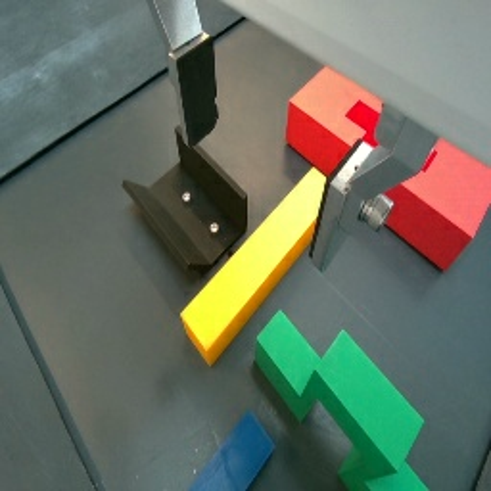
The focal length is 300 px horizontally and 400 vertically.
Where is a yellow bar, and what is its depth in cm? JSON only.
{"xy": [219, 313], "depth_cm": 27.5}
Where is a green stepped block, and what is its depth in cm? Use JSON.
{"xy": [380, 424], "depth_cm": 17.7}
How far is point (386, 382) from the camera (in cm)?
18.7
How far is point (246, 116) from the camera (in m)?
0.448
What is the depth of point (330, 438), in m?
0.264
